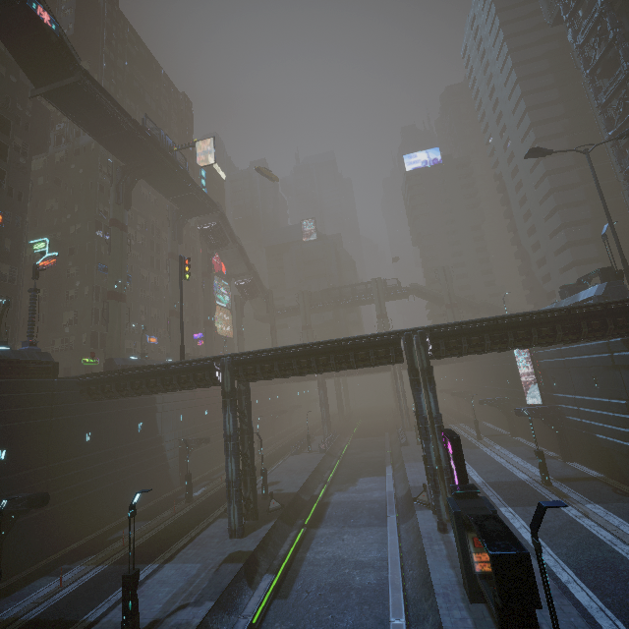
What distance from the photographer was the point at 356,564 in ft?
60.1

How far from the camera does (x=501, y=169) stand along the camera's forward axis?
208 ft

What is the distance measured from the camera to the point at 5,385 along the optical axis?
66.8ft

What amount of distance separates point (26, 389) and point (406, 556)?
2683 cm

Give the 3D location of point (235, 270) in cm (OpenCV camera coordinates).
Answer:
(-1562, -863, 6209)

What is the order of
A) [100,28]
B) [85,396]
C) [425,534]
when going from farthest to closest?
[100,28]
[85,396]
[425,534]

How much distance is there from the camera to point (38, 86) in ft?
93.9

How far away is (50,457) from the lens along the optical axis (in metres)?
22.6

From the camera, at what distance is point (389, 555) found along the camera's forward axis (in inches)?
690

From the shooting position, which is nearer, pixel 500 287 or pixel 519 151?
pixel 519 151

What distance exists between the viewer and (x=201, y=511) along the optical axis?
2659 cm

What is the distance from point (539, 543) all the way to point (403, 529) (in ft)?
53.3

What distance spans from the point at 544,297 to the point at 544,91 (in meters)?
33.8

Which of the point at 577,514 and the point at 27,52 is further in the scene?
the point at 27,52

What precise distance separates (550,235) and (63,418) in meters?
66.7

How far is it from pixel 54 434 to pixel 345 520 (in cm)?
2262

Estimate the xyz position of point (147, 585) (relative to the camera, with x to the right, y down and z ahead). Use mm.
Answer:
(-8872, 14421, 16750)

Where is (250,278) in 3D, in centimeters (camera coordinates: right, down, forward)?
(-1310, -730, 6400)

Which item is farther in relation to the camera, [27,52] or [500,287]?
[500,287]

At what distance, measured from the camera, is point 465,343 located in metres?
19.7

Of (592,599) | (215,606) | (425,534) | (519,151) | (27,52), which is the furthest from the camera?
(519,151)

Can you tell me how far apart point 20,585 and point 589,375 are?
133 feet

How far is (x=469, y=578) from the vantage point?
511 inches
